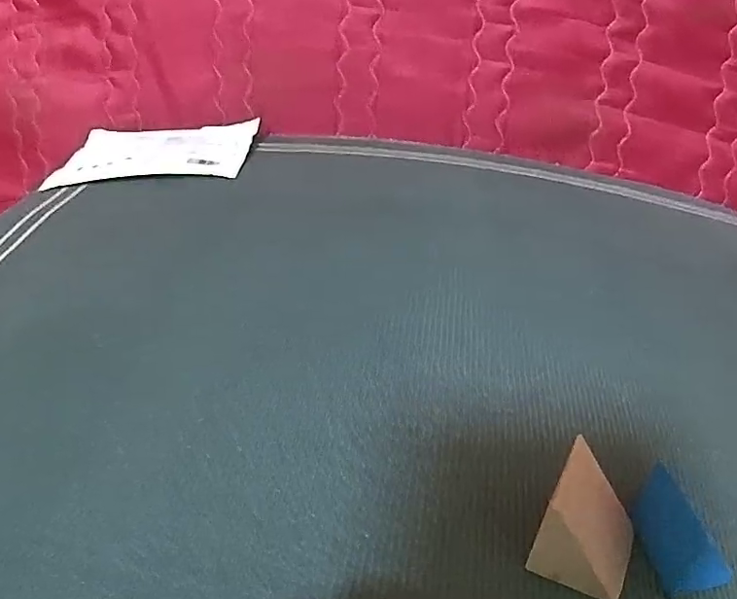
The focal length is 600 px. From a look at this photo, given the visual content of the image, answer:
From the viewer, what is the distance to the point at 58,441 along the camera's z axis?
17.7cm

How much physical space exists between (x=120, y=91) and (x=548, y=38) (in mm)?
342

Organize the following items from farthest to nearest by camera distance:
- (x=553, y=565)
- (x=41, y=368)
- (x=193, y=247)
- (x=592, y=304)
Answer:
(x=193, y=247) > (x=592, y=304) > (x=41, y=368) > (x=553, y=565)

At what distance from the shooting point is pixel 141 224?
1.058 feet

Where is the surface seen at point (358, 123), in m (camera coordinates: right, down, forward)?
(-0.008, -0.143, 0.467)

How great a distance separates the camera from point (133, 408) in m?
0.192

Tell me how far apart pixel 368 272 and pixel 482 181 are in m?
0.160

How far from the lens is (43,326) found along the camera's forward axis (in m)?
0.236

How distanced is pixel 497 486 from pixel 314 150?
0.326 metres

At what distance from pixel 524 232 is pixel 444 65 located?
7.17 inches

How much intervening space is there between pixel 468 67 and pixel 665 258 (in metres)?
0.211

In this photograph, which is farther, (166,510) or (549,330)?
(549,330)

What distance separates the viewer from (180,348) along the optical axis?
0.223 metres

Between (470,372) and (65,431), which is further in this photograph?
(470,372)

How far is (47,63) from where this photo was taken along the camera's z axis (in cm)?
45.3

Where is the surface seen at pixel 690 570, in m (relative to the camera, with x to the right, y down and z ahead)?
(0.087, 0.066, 0.130)

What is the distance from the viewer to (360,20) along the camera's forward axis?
0.431 metres

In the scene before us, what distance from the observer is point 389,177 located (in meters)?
0.394

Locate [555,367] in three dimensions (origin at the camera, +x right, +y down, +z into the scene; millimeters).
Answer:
(73, 24, 227)

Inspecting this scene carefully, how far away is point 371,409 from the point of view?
198 mm

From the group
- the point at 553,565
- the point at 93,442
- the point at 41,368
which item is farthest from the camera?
the point at 41,368

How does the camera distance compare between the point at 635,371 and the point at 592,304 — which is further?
the point at 592,304

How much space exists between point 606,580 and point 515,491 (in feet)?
0.137
